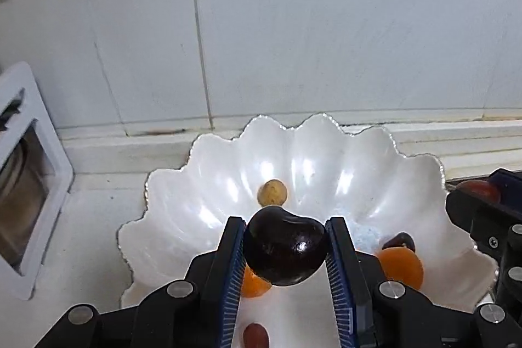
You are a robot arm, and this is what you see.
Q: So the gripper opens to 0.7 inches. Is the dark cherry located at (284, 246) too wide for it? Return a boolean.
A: true
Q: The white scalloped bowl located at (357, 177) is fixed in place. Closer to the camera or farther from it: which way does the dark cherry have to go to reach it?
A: farther
